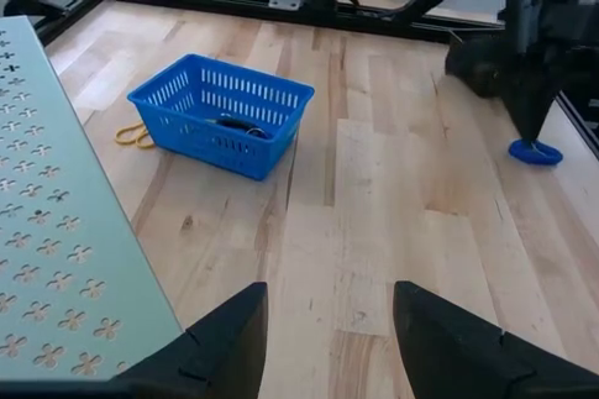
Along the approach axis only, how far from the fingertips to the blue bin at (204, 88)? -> 376 millimetres
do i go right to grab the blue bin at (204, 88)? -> no
